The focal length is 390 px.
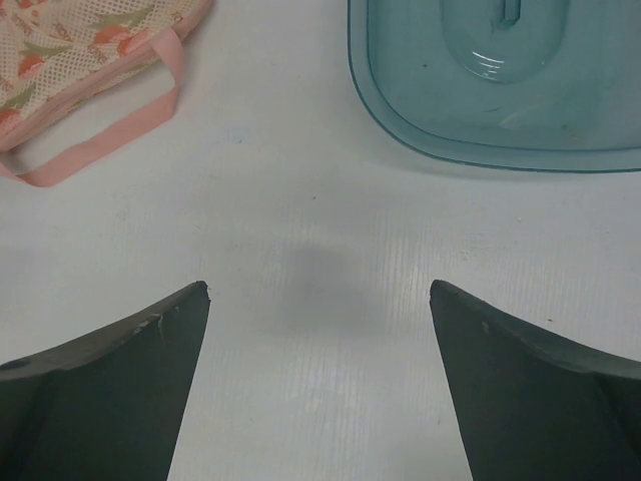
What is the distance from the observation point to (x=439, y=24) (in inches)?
12.41

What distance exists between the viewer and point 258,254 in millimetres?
319

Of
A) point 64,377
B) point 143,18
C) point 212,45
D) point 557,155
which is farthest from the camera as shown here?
point 212,45

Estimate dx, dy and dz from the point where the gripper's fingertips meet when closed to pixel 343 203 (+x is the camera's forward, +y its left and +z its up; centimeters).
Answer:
(16.7, -1.9, 5.1)

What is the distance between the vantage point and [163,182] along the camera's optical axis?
1.063 feet

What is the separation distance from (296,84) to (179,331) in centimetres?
25.5

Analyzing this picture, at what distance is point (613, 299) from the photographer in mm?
303

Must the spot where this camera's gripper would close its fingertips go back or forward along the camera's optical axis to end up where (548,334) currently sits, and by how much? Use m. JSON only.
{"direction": "back", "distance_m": 0.058}

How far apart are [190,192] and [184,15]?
0.135m

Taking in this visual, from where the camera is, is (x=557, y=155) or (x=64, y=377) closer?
(x=64, y=377)

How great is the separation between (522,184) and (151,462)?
31.0 cm

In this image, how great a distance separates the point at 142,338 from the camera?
0.096m

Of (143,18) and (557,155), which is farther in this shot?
(143,18)

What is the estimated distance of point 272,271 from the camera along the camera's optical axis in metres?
0.318

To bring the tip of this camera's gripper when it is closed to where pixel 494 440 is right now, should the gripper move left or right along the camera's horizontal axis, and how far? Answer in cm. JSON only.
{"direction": "right", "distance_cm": 4.4}

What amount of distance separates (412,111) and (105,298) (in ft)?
0.971

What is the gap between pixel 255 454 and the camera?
1.043ft

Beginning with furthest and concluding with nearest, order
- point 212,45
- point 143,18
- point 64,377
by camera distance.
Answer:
point 212,45, point 143,18, point 64,377

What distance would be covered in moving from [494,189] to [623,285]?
0.408ft

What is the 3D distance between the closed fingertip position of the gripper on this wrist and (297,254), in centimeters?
17.0

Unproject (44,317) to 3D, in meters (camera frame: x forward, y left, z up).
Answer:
(0.328, 0.235, -0.060)

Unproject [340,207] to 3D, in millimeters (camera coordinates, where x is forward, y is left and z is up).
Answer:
(316, -15, 31)

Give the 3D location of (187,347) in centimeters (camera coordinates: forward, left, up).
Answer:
(12.8, 4.4, -3.3)

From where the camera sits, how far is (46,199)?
329 millimetres

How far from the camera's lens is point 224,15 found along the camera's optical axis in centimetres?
32.3

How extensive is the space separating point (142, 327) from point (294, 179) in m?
0.234
